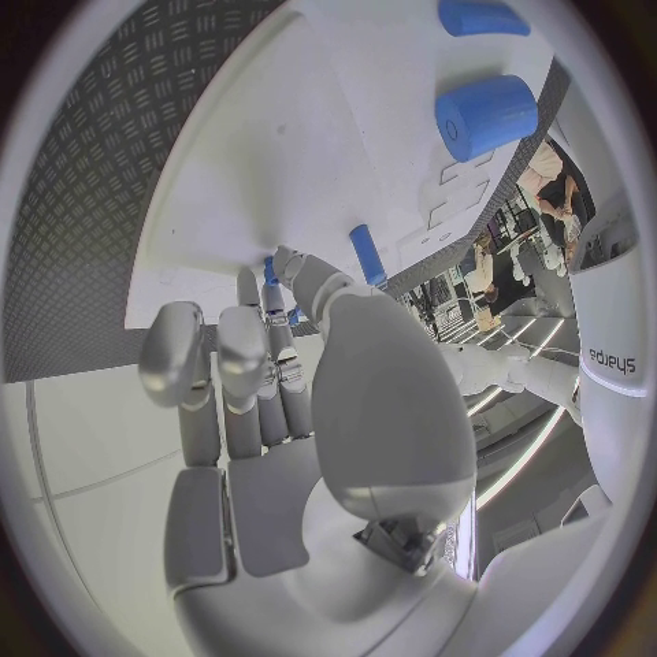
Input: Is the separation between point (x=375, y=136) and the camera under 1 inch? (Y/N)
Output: N
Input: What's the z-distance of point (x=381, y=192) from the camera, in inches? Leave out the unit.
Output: 5.0
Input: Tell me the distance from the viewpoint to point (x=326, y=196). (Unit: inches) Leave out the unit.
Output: 4.6
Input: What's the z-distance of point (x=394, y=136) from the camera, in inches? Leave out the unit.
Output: 3.3
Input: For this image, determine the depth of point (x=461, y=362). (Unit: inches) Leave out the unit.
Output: 14.3
